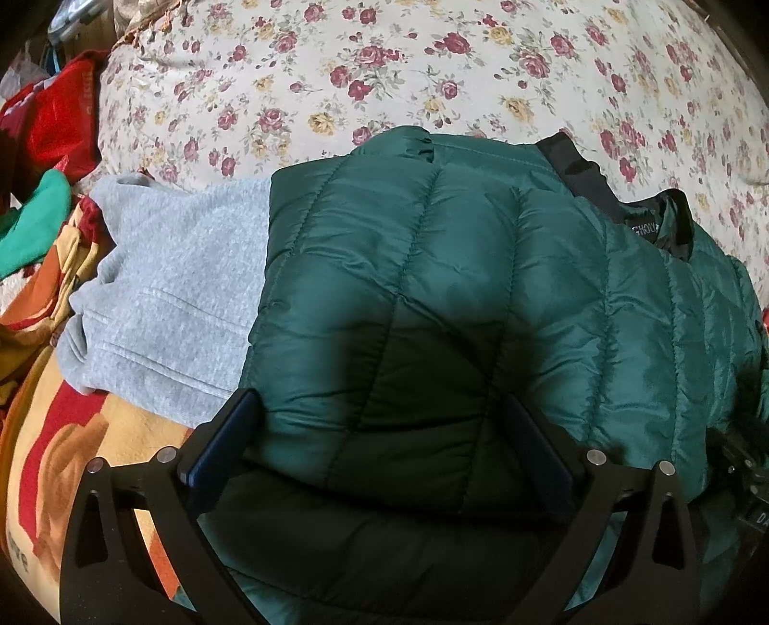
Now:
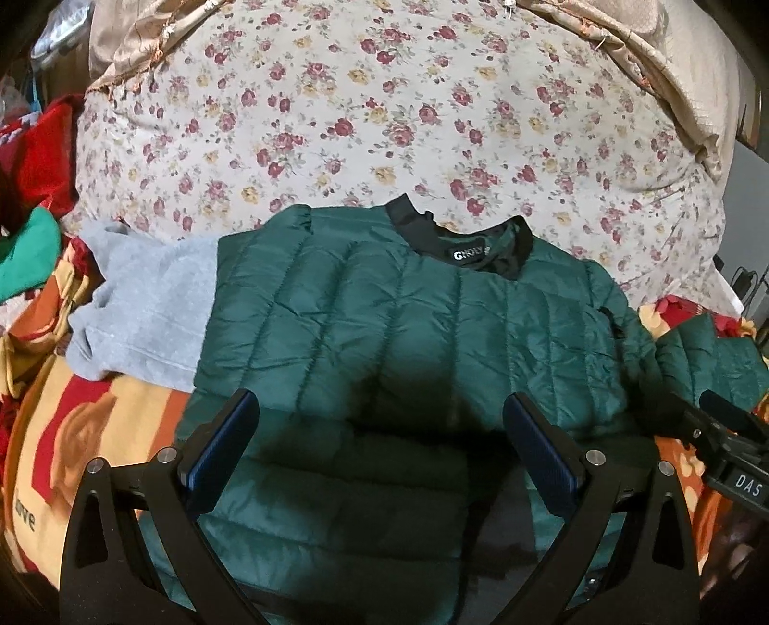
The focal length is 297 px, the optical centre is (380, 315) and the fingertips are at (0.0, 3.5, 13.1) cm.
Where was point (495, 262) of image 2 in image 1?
[671, 247]
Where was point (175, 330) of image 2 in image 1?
[196, 322]
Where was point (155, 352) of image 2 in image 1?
[161, 361]
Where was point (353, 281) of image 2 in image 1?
[541, 260]
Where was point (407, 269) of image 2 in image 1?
[609, 245]
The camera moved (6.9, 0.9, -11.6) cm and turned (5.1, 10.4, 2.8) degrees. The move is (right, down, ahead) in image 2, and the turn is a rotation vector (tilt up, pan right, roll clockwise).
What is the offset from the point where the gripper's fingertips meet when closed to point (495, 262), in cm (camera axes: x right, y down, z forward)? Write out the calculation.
In image 1: (671, 247)
Lens distortion: too large to triangulate
Depth by eye ≈ 29.8 cm
Right of the camera ≈ 12.3 cm
Down from the camera ≈ -5.6 cm
Offset = (right, down, depth) − fingertips = (12.3, -5.6, 29.8) − (0.0, 3.5, 13.1) = (12.3, -9.1, 16.7) cm
Would the fingertips close on that exact spot? no
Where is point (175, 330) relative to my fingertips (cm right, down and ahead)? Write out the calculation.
In image 1: (196, 322)
Lens distortion: too large to triangulate
Depth by eye ≈ 24.9 cm
Right of the camera ≈ -20.8 cm
Down from the camera ≈ 1.6 cm
Offset = (right, down, depth) − fingertips = (-20.8, 1.6, 24.9) − (0.0, 3.5, 13.1) = (-20.8, -1.9, 11.8) cm
Would the fingertips close on that exact spot? no
